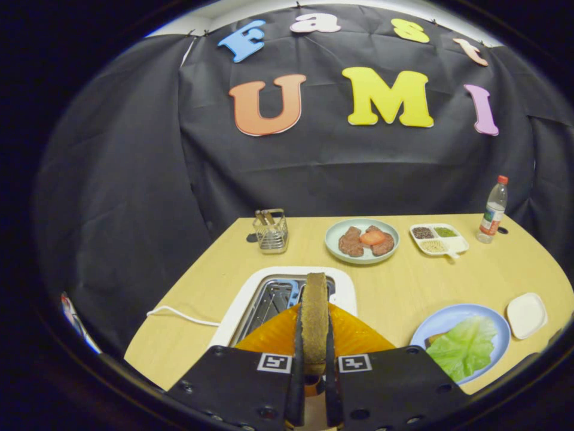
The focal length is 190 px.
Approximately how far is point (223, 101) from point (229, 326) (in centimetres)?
88.6

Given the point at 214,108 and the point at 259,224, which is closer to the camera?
the point at 259,224

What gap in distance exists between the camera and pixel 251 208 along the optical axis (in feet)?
2.76

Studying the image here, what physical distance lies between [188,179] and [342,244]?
28.93 inches

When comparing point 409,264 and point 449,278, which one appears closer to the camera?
point 449,278

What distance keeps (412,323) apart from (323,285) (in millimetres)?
264

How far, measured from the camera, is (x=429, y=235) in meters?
0.45

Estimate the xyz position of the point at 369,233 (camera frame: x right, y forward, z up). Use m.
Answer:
(0.231, 0.505, -0.059)

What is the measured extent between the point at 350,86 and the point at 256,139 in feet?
1.45

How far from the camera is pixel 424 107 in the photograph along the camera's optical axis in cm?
49.8

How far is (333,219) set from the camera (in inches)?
26.98

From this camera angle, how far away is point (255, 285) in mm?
199

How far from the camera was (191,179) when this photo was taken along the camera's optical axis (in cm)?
80.1

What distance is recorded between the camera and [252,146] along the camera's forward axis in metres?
0.73

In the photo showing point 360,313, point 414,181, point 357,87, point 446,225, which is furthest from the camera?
point 414,181

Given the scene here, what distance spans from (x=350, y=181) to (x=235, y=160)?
0.48m

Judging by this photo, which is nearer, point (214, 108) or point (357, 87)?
point (357, 87)

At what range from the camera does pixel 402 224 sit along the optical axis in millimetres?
564

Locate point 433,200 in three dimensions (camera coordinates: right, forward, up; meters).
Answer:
(0.617, 0.649, 0.081)

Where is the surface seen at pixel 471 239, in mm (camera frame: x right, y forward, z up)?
(566, 386, -86)

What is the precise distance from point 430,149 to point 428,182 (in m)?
0.16

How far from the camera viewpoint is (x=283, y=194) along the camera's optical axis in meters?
0.78

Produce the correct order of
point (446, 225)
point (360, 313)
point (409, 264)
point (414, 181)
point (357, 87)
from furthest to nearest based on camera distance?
point (414, 181) → point (357, 87) → point (446, 225) → point (409, 264) → point (360, 313)
